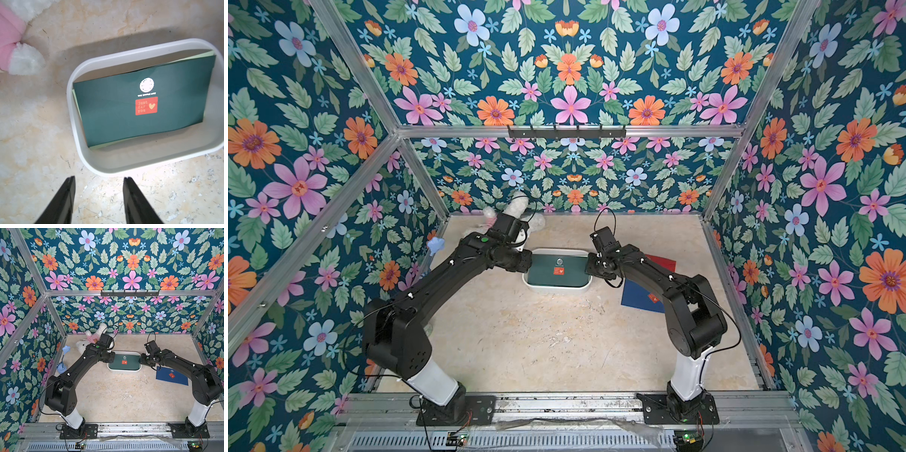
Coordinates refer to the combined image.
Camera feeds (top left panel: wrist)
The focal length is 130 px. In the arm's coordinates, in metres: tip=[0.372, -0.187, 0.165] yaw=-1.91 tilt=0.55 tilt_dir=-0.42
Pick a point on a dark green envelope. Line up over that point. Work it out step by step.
Dark green envelope: pixel (141, 120)
Spot straight below the gripper: (97, 147)
Gap right in the picture: about 0.073 m
Gap up in the picture: about 0.047 m
Picture right, in the arm's axes = (cos(yaw), sin(yaw)) = (cos(-1.91), sin(-1.91)) = (-0.333, -0.943)
Picture up, in the arm's axes = (-sin(yaw), cos(yaw)) = (0.943, -0.333)
Move = gap right * picture right + gap up * picture up = 0.073 * (-0.333, -0.943) + 0.047 * (0.943, -0.333) = (0.020, -0.084) m
Goal = tip + move = (0.372, -0.187) + (0.020, -0.084) = (0.392, -0.271) m
Distance to move = sqrt(0.020^2 + (-0.084)^2) = 0.086 m
Lined up before the move (within 0.02 m)? 0.086 >= 0.02, so no
